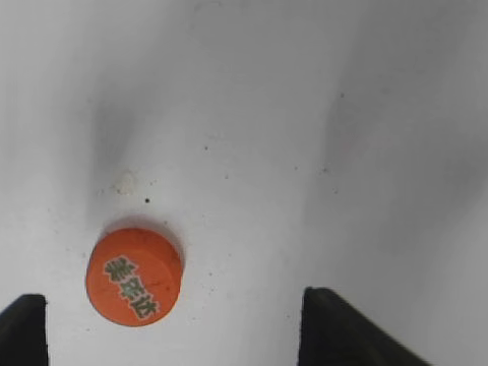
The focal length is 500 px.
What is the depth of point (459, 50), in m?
0.121
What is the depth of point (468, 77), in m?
0.123
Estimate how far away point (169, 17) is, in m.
0.122
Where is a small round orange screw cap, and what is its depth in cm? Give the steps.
Position in the image: (133, 277)
Opposite edges: (127, 325), (140, 229)
Size in the image = sqrt((140 - 127)^2 + (325 - 229)^2) = 97 px
Actual size ≈ 2.9 cm
Distance = focal length * actual size / size in the image = 500 * 2.9 / 97 = 14.9 cm
